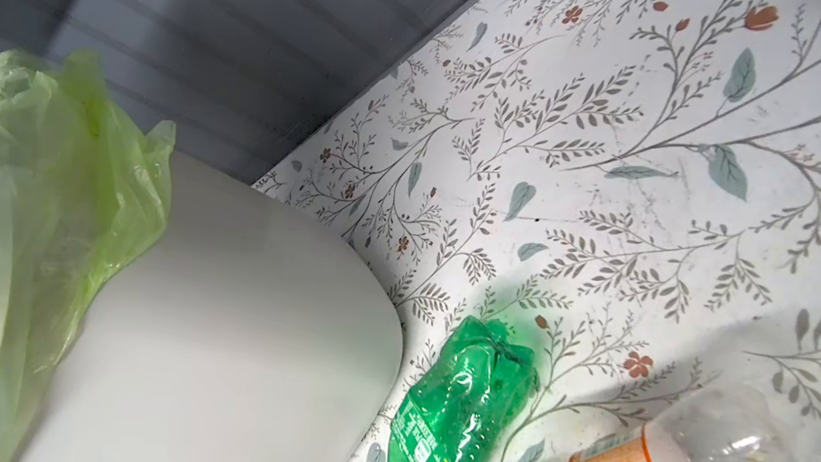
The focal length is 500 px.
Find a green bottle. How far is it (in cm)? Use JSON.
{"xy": [459, 407], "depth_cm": 30.9}
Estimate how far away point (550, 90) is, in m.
0.38
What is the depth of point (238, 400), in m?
0.30
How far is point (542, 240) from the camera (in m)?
0.35
